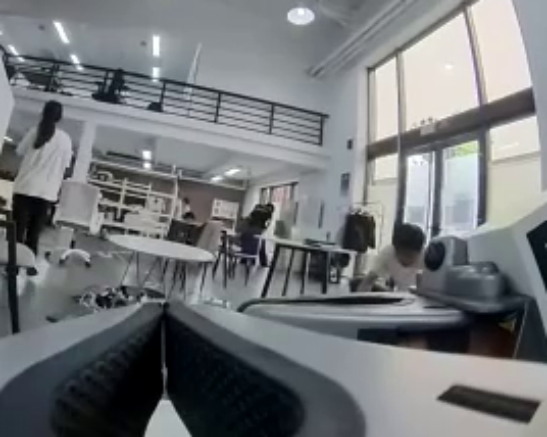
> Determine whether the surface at (119, 295) or the surface at (201, 146) is closer to the camera.
the surface at (119, 295)
> Could you tell me how far apart the surface at (201, 146) and the surface at (237, 152) really are?
70 cm
> how far apart the surface at (119, 295) and the surface at (254, 123)
453 cm
